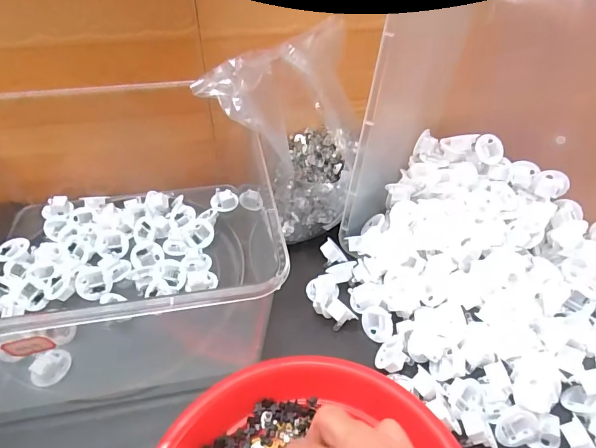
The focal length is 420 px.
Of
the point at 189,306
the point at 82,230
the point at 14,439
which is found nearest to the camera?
the point at 189,306

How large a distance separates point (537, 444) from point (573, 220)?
0.228m

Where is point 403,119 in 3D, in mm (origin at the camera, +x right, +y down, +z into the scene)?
(109, -108, 437)

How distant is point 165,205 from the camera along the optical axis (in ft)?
1.642

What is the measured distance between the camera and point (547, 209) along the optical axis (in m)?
0.434

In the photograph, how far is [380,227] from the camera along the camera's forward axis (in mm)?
453

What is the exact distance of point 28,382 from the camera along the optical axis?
35.9 centimetres

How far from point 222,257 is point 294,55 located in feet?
0.739

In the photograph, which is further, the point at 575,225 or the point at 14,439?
the point at 575,225

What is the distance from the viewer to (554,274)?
1.387ft

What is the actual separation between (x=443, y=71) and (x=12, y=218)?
1.684 ft

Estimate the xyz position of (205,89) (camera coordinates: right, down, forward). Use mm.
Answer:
(-87, -127, 398)

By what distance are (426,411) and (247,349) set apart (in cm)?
16.3

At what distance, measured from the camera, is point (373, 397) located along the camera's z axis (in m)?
0.338

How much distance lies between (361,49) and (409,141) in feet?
0.363

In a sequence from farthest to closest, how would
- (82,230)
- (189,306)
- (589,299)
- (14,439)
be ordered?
1. (82,230)
2. (589,299)
3. (14,439)
4. (189,306)

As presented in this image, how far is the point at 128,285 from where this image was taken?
17.40 inches

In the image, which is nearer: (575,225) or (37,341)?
(37,341)

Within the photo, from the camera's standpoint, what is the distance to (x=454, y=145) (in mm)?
474

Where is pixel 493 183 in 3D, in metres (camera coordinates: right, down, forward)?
(0.212, -0.044, 0.456)

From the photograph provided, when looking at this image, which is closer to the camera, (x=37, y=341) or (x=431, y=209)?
(x=37, y=341)

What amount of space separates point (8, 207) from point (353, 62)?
0.431 meters

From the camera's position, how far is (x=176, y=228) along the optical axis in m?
0.486
